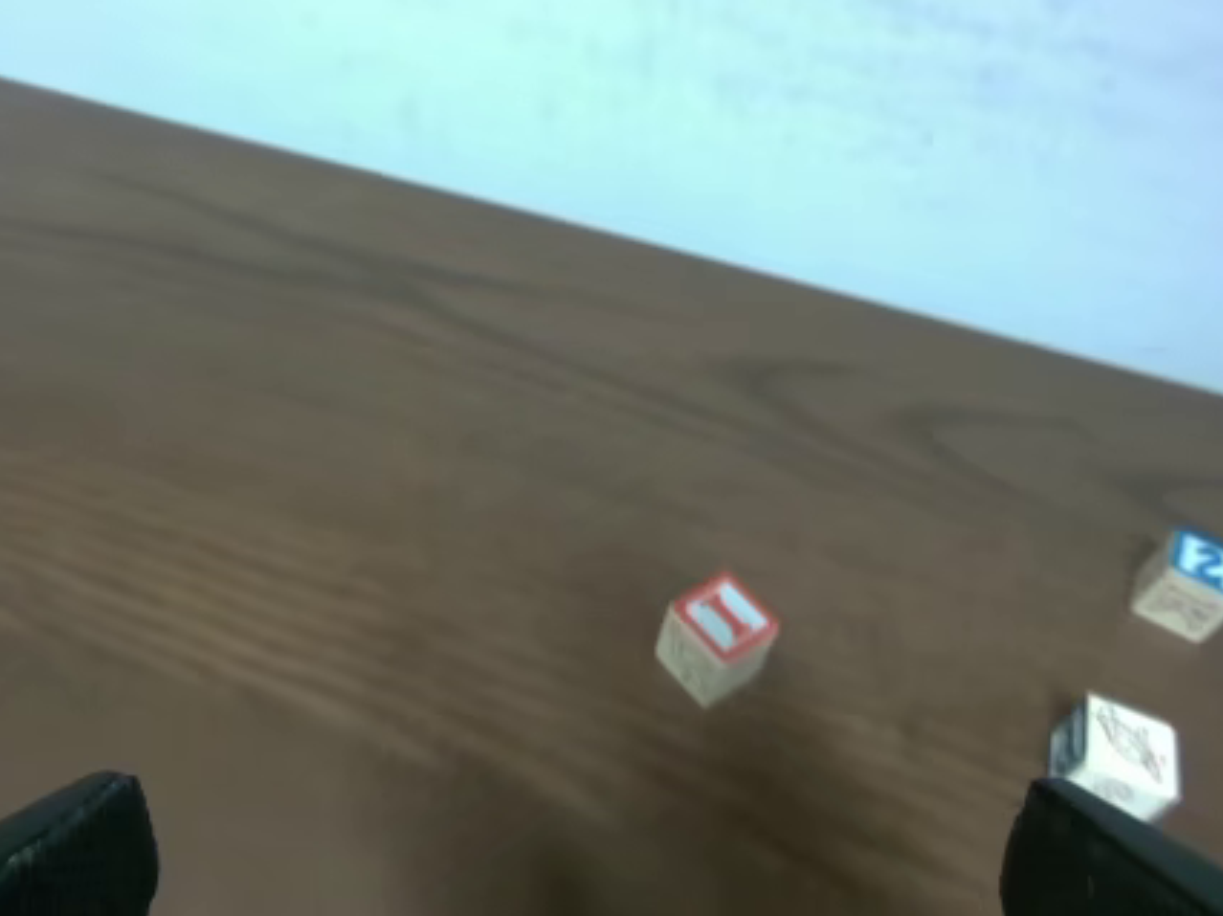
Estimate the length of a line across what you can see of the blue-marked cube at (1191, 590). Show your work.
True size ≈ 4.2 cm
Opposite edges: (1171, 631), (1216, 541)
Apparent size = √((1216 − 1171)² + (631 − 541)²) = 101 px
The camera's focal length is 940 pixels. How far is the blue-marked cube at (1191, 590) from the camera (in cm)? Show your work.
Depth = focal length × true size ÷ apparent size = 940 × 4.2 ÷ 101 = 39.1 cm
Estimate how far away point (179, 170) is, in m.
0.542
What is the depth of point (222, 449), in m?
0.399
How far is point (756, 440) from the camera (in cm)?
44.5
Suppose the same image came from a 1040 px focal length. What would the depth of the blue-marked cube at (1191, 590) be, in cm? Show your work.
Depth = focal length × true size ÷ apparent size = 1040 × 4.2 ÷ 101 = 43.2 cm
